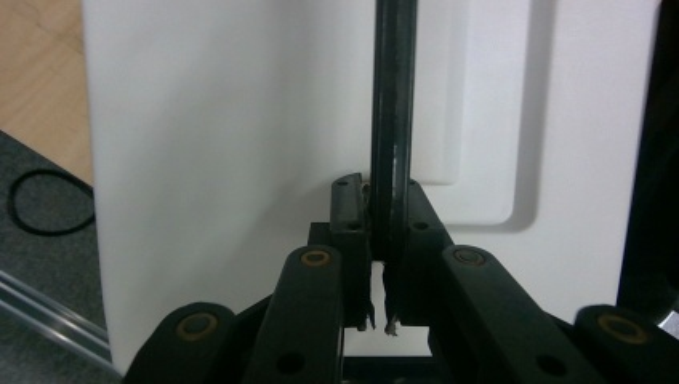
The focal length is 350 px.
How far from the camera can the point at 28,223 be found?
34.04 inches

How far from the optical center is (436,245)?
3.11 inches

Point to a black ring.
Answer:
[50,202]

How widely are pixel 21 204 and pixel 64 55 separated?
2.860 ft

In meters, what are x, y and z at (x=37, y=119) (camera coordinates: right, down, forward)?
(-0.213, -0.052, 0.243)

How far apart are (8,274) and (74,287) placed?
0.520ft

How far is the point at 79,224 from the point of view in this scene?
2.866 ft

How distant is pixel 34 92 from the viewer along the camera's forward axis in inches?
9.48

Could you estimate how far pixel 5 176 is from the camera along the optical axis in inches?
33.36

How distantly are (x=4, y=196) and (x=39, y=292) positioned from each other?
0.838 feet

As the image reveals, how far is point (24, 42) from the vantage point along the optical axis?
0.237 m

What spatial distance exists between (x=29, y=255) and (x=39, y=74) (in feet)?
2.919

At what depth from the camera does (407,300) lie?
8.1 centimetres

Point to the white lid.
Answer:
(242, 160)

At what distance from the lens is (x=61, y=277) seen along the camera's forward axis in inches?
34.79

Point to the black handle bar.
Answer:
[393, 120]

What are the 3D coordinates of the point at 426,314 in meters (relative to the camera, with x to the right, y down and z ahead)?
(0.021, 0.029, 0.082)
